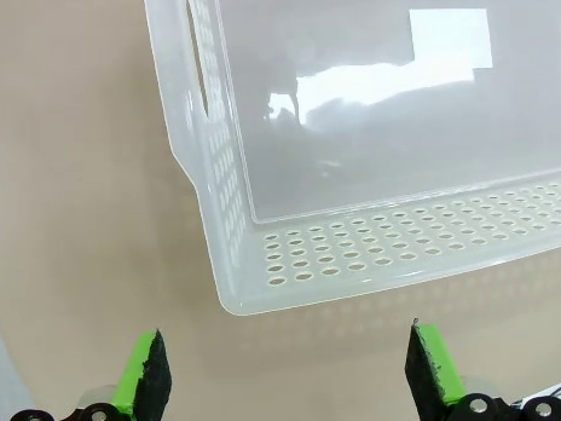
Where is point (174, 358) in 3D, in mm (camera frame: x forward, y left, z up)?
(268, 68, -96)

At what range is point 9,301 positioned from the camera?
25.2 centimetres

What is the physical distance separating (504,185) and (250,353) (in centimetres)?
19.2

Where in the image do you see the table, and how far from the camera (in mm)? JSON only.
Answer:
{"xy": [48, 153], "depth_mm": 227}

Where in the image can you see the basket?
(242, 255)

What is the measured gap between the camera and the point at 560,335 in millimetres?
286

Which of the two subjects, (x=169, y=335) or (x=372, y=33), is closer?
(x=372, y=33)

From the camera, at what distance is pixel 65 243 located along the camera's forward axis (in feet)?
0.797

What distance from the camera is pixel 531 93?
23.4 centimetres

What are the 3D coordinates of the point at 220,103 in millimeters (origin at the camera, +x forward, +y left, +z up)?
(213, 30, 53)

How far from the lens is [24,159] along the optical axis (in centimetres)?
22.7

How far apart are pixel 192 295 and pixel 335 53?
0.161 meters

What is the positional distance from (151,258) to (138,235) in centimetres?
1.6

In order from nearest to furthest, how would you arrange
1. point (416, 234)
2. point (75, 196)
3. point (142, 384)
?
point (142, 384)
point (416, 234)
point (75, 196)

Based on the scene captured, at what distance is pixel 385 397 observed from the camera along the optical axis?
0.287 m

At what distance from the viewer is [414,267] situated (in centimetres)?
18.1

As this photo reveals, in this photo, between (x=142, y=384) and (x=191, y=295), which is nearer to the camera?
(x=142, y=384)

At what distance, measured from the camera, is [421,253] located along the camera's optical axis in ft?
0.631

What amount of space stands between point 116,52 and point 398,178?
6.77 inches
